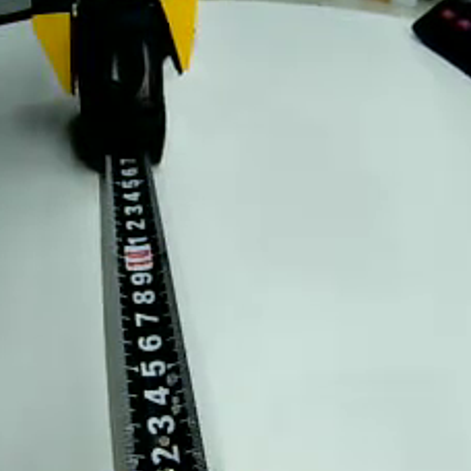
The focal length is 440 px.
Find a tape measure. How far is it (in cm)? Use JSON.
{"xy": [153, 407], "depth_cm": 13.5}
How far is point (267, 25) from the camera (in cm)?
41.1
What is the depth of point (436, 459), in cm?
12.7
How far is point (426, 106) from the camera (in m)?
0.298
